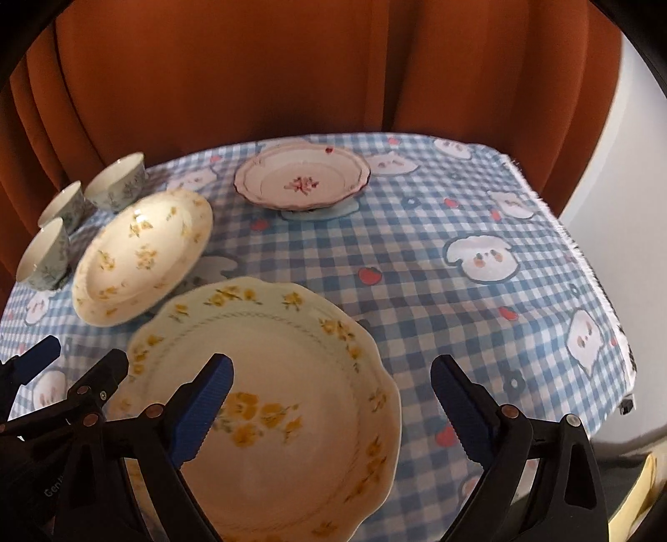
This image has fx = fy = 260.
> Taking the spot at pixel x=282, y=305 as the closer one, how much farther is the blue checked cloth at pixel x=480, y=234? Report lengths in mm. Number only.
100
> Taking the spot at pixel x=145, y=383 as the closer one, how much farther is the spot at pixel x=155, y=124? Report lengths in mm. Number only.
178
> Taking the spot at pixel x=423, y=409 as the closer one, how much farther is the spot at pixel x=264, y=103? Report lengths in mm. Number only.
193
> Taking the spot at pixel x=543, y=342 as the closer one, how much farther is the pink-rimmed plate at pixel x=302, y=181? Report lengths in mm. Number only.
133
